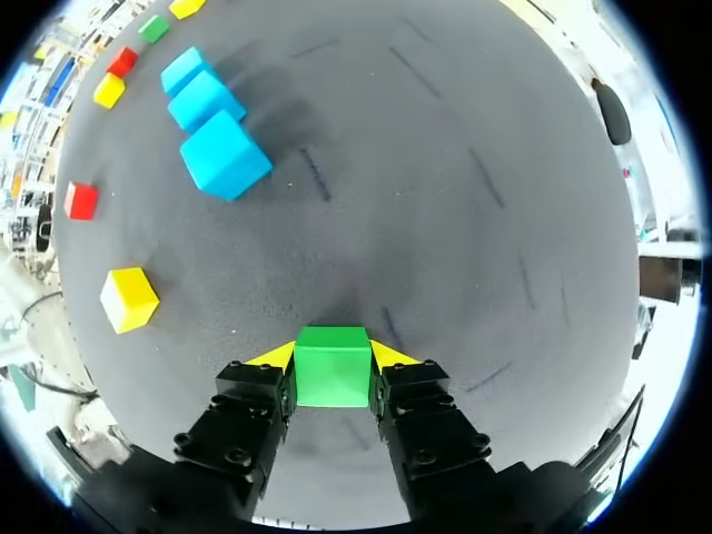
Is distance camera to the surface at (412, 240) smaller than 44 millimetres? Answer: No.
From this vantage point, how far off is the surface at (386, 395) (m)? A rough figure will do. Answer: ~0.06 metres.
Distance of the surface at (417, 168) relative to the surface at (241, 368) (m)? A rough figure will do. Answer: ~0.11 metres.
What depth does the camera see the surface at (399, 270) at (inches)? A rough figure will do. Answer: ~4 inches.
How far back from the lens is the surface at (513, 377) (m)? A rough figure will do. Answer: ~0.11 metres.
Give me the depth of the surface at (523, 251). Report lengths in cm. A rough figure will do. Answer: ~10 centimetres.
